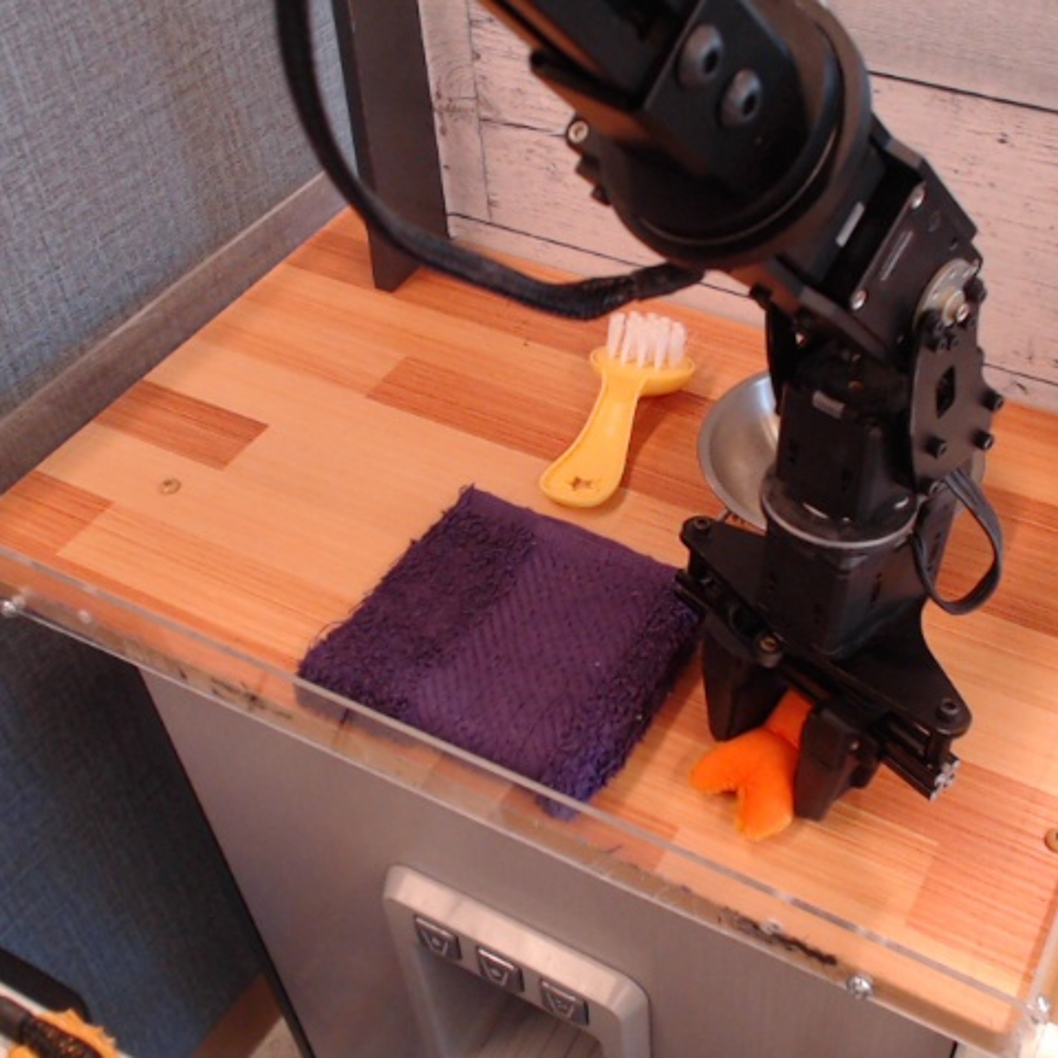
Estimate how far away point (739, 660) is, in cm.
38.8
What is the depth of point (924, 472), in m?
0.32
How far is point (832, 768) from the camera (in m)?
0.37
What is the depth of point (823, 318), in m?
0.26
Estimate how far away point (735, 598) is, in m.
0.39
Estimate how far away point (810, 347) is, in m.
0.33
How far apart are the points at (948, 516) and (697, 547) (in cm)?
7.4
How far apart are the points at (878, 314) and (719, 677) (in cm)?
15.5
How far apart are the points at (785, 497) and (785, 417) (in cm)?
2.3
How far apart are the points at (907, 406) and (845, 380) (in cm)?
1.7
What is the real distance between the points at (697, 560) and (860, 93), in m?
0.20
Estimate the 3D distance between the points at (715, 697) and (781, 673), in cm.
2.6
